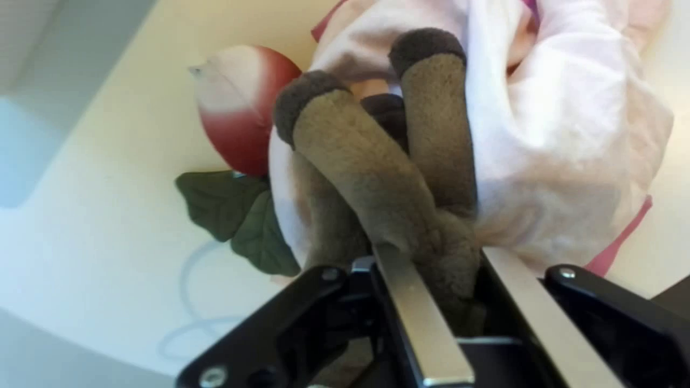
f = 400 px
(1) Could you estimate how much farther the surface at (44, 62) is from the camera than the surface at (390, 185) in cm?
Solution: Approximately 17.6 centimetres
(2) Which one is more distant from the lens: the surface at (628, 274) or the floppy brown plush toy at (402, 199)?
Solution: The surface at (628, 274)
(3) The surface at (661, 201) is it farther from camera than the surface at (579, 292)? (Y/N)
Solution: Y
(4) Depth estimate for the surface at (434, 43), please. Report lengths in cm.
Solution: Approximately 14.0 centimetres
